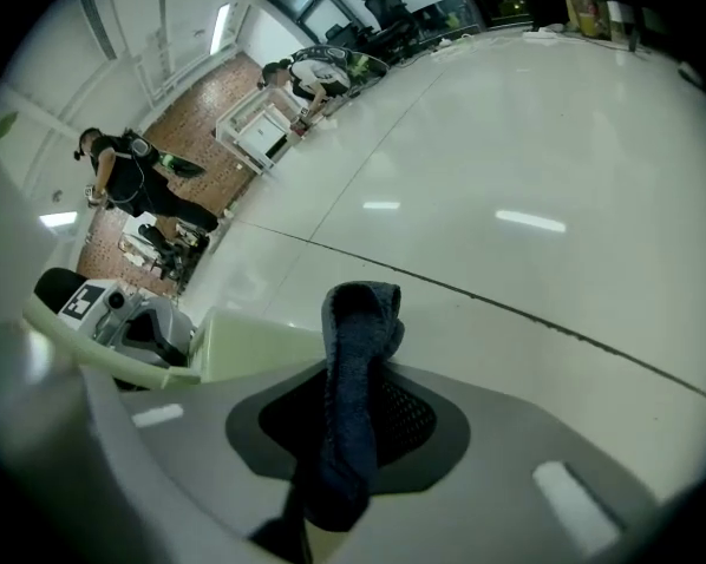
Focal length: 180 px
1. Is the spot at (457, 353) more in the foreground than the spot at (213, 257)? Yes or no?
yes
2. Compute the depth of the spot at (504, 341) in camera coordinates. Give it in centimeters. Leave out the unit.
9.2
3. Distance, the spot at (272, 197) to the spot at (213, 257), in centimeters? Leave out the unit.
72.4
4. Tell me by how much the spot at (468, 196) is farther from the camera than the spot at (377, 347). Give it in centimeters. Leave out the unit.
6.0
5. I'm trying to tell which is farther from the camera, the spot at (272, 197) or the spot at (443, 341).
spot at (272, 197)
